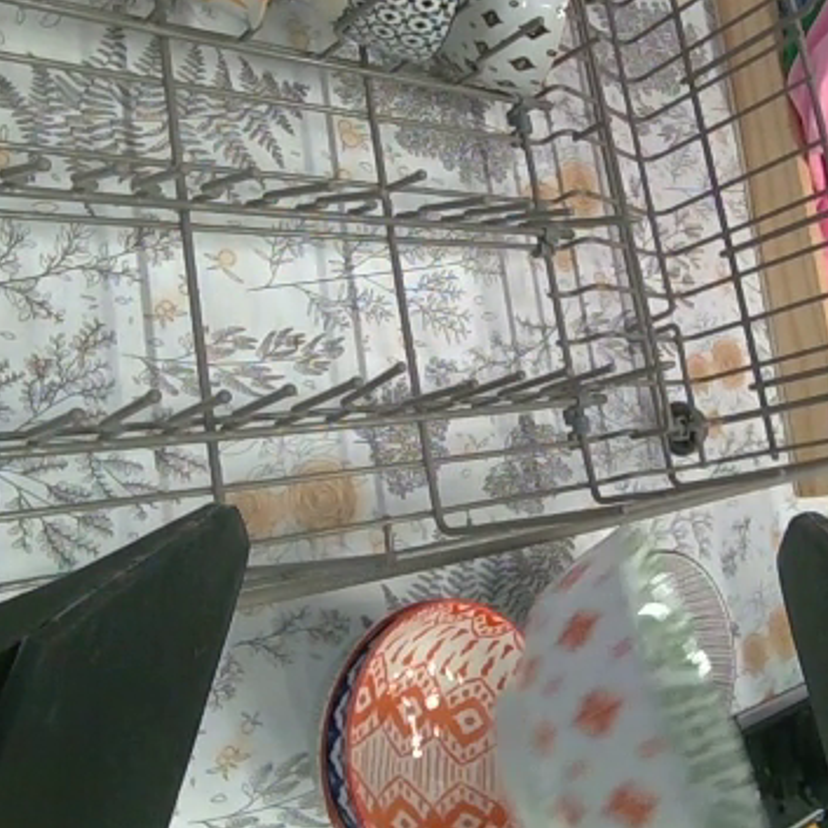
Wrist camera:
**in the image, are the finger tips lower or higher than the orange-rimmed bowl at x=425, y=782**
higher

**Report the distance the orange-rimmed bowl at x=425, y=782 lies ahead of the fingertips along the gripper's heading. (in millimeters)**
39

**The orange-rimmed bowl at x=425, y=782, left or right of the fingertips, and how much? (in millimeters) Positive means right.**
-41

